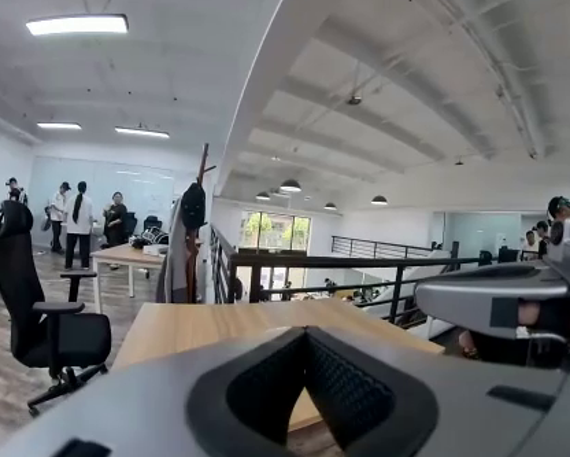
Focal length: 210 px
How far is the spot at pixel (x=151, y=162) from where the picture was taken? 4.602 m
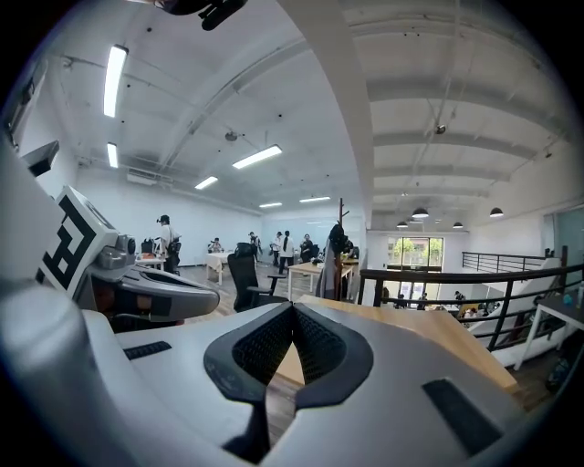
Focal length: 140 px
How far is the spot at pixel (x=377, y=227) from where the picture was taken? 6.220 m
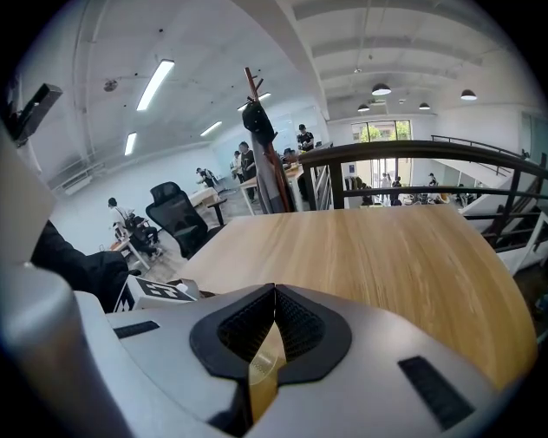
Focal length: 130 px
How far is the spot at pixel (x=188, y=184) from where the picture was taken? 4.678 m
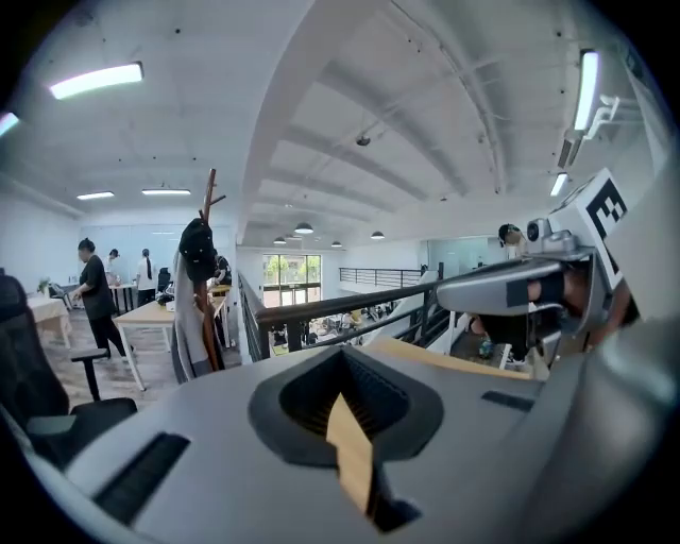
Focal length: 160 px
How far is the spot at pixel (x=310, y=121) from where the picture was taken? 2.174 m
